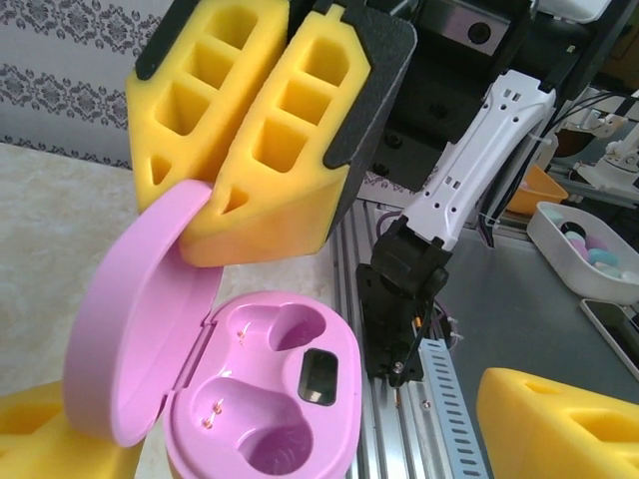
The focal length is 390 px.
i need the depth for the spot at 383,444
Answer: 399 mm
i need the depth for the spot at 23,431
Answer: 68 mm
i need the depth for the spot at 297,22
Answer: 99 mm
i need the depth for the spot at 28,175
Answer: 605 mm
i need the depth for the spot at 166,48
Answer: 91 mm
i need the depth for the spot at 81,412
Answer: 60 mm
